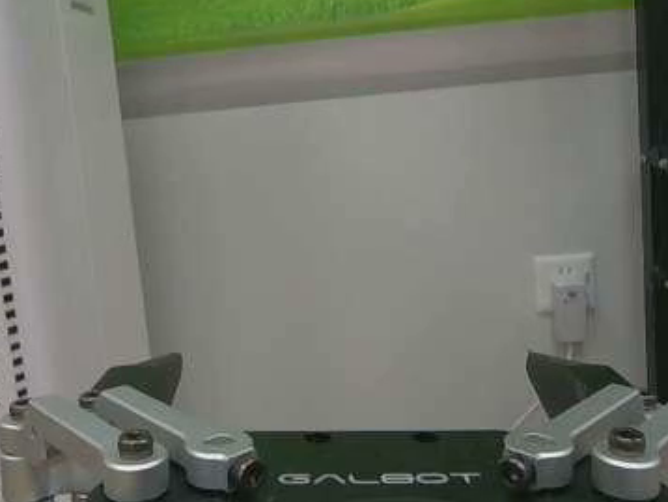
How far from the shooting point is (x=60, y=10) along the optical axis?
26.42 inches

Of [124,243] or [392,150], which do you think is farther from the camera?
[392,150]

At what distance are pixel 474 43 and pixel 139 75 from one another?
0.474m

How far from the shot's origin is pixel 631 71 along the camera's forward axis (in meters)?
1.002

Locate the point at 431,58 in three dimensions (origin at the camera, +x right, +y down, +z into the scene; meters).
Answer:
(0.136, -0.267, 1.008)

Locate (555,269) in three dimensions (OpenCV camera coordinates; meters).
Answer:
(0.314, 0.026, 1.056)

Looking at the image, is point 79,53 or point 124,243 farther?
point 124,243

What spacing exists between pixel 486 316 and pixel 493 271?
0.067m

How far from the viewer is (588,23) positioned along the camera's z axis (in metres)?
0.990

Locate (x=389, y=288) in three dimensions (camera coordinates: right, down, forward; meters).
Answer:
(0.080, 0.054, 1.081)

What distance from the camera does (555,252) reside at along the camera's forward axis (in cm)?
105.9

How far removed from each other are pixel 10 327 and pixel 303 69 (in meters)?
0.565

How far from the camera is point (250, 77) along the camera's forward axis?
1023 mm

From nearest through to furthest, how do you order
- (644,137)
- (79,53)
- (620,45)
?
1. (79,53)
2. (644,137)
3. (620,45)

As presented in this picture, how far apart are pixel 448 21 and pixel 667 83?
29.3 centimetres

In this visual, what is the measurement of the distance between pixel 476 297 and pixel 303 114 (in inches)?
14.31

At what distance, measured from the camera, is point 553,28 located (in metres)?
0.993

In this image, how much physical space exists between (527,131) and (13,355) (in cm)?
72.3

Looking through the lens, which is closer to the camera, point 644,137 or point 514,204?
point 644,137

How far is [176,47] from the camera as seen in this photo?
1017 millimetres

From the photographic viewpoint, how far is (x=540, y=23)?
0.992 meters

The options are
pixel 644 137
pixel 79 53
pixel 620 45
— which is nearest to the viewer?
pixel 79 53

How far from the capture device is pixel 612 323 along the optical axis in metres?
1.077
